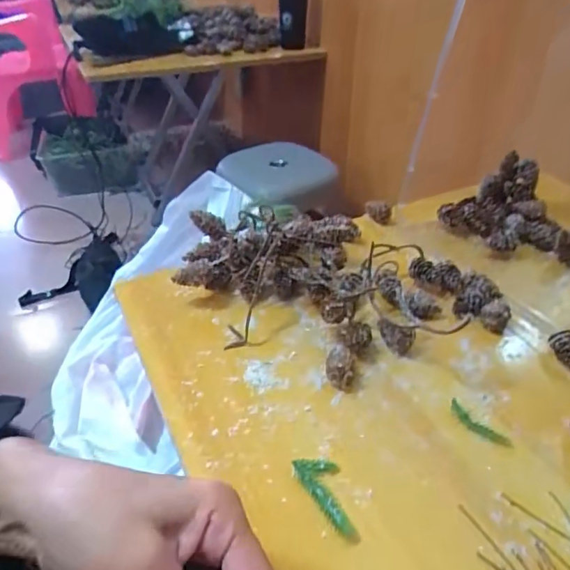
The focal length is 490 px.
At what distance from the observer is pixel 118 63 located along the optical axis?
1153 millimetres

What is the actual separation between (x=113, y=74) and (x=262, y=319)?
991mm

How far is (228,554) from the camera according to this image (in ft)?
0.691

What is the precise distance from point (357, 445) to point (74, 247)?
1.308 metres

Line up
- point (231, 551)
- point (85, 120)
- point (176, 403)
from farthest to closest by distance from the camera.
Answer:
point (85, 120)
point (176, 403)
point (231, 551)

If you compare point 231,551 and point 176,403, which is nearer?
point 231,551

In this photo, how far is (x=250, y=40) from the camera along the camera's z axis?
4.379ft

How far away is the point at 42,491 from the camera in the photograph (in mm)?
208

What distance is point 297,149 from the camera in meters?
1.224

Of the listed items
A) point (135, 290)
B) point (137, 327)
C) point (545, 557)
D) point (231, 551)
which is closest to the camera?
point (231, 551)

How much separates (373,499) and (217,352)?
0.169 meters

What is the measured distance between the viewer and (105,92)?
7.177ft

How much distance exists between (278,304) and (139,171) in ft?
4.861

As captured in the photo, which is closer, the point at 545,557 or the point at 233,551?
the point at 233,551

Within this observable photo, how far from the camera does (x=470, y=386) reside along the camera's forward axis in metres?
0.382

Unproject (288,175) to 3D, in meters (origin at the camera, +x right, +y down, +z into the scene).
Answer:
(0.010, -0.277, 1.239)

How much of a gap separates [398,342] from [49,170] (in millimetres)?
1618

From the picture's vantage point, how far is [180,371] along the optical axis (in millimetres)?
389

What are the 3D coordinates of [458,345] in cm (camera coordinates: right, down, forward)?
(14.7, 5.2, 41.2)

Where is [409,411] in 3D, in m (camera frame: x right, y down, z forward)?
(0.092, 0.094, 0.362)

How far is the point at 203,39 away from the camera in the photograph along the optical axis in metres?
1.245

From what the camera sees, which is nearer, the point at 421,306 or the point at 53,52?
the point at 421,306

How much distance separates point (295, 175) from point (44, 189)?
101.0 centimetres
